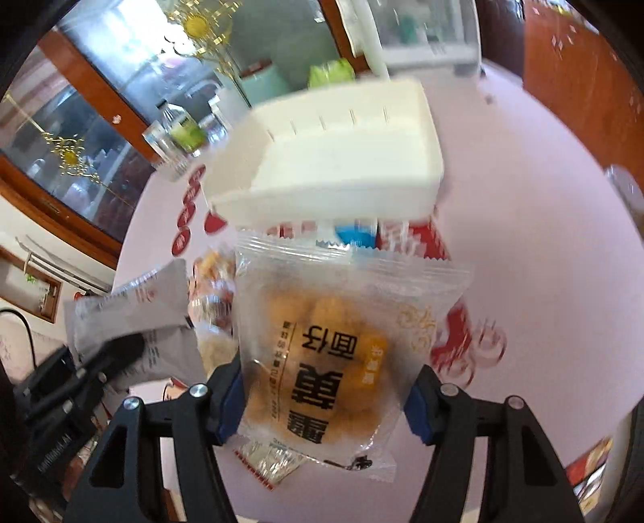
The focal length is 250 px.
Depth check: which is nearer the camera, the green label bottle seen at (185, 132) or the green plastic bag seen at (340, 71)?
The green plastic bag.
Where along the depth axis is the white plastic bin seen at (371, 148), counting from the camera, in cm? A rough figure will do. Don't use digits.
Thirty-six centimetres.
